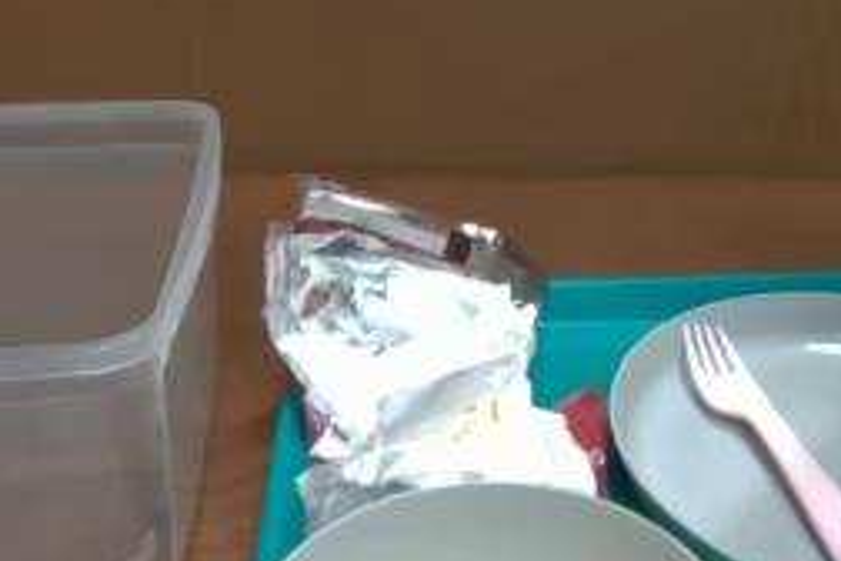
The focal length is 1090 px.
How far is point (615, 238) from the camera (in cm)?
55.3
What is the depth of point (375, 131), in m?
0.614
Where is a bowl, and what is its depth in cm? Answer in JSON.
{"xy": [502, 545], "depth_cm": 30.3}
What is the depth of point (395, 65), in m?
0.595
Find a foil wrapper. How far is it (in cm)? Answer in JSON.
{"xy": [405, 295], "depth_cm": 38.8}
